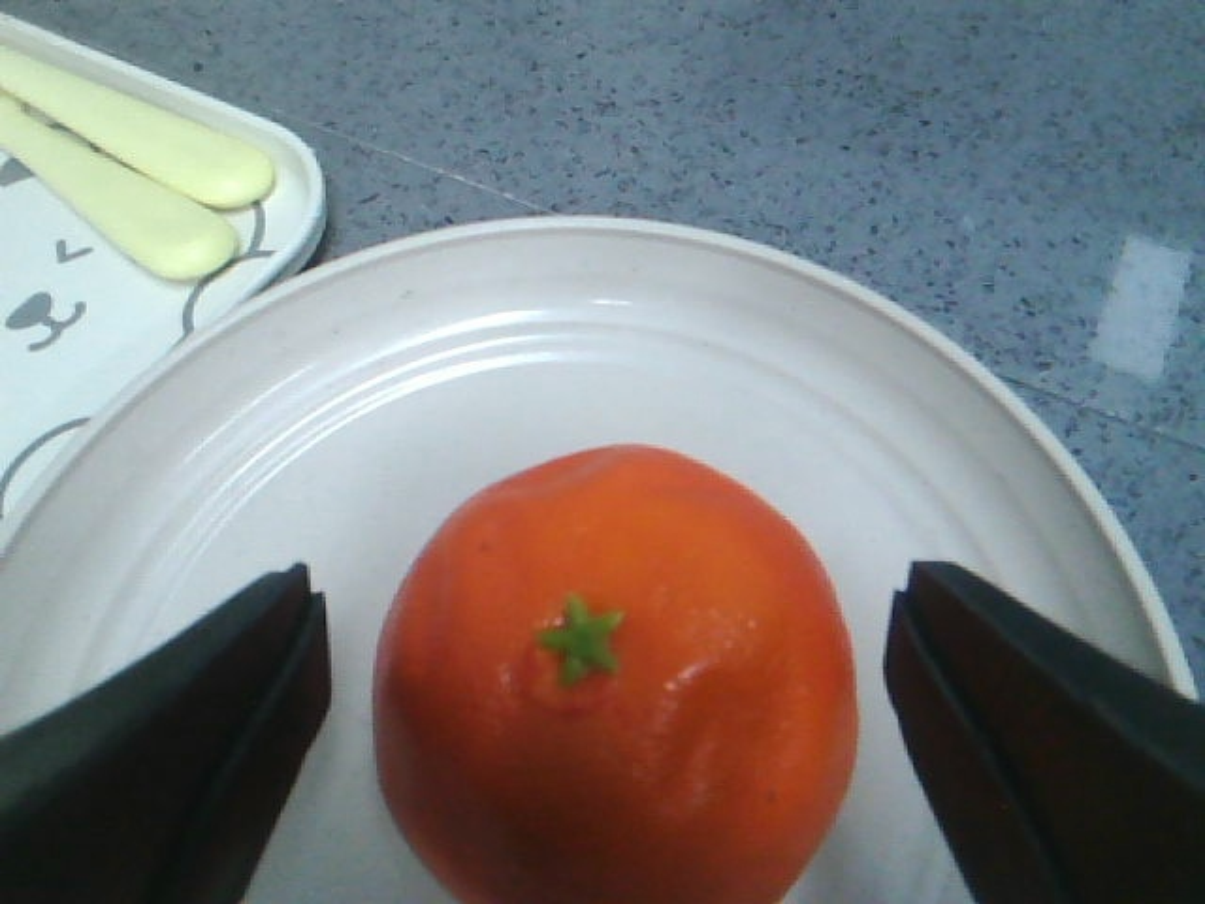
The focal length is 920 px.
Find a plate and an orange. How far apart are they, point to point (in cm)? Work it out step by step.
Plate: at (567, 360), depth ≈ 20.0 cm
Orange: at (612, 737), depth ≈ 10.8 cm
Gap across the image ≈ 5.0 cm
Depth gap = 20.0 - 10.8 = 9.2 cm
Total distance = √(gap across the image² + depth gap²) = √(5.0² + 9.2²) = 10.5 cm
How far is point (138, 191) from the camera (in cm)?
23.2
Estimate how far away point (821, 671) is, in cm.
11.7
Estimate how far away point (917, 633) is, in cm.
10.2
